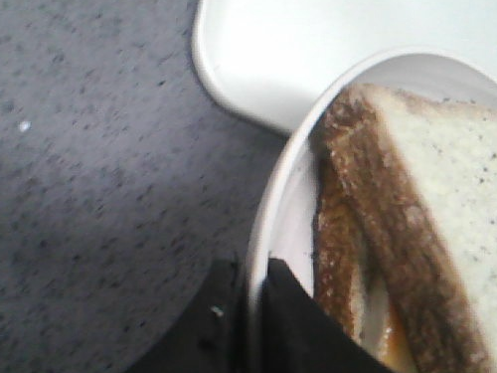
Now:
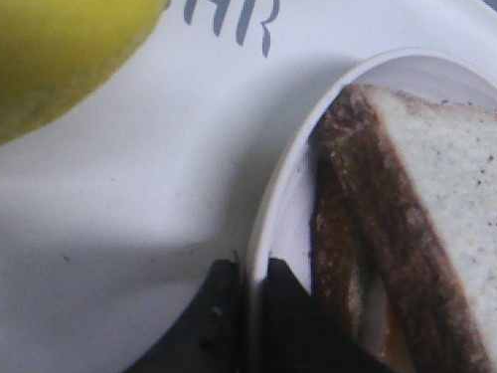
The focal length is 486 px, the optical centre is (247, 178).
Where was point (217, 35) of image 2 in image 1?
out of view
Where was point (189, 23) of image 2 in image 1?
out of view
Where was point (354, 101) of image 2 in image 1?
moved
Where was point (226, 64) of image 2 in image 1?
out of view
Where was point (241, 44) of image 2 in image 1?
out of view
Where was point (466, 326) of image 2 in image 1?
moved
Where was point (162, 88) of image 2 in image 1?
out of view
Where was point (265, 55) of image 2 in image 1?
out of view
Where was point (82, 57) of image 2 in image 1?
out of view
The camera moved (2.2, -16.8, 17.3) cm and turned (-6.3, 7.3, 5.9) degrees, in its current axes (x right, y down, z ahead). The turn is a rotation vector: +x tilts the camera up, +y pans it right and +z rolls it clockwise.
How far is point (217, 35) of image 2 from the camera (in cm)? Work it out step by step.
Match in image 1: out of view, so can't triangulate
Depth ≈ 16.5 cm
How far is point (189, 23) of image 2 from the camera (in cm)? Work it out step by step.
Match in image 1: out of view, so can't triangulate
Depth ≈ 15.8 cm
